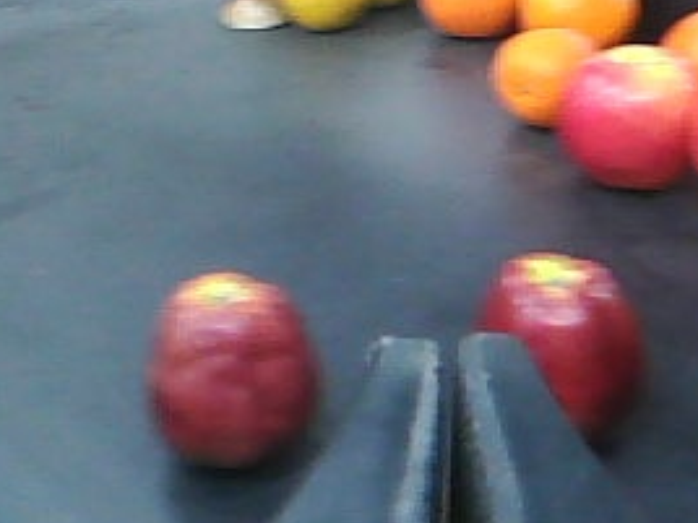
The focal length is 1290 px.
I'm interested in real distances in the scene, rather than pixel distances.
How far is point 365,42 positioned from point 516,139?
267 millimetres

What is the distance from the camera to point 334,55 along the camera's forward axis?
1110 mm

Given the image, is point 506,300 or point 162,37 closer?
point 506,300

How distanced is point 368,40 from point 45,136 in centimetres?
31.7

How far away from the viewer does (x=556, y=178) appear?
0.860m

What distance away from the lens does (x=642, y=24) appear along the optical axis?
106.9 cm

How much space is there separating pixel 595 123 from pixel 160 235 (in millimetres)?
279

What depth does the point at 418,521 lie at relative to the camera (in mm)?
87

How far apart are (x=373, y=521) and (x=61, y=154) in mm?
876

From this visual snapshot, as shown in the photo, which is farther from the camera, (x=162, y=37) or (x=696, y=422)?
(x=162, y=37)

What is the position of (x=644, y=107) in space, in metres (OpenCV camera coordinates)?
(0.184, -0.095, 0.789)

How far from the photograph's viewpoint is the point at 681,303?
0.700m

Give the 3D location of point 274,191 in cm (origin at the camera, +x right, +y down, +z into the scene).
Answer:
(-4.9, -4.7, 85.8)

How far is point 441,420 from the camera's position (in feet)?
0.336

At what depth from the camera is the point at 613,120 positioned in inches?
31.23

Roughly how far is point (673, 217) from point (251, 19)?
0.537m

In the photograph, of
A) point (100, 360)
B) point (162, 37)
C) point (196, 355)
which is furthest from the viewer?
point (162, 37)

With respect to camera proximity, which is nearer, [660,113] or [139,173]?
[660,113]

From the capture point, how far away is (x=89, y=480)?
23.33 inches

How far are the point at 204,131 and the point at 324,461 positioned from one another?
878 mm

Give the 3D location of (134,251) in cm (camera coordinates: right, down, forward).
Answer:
(-12.9, -0.7, 79.0)

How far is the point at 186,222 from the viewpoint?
824 mm

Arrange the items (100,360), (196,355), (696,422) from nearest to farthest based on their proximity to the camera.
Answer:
(196,355) < (696,422) < (100,360)
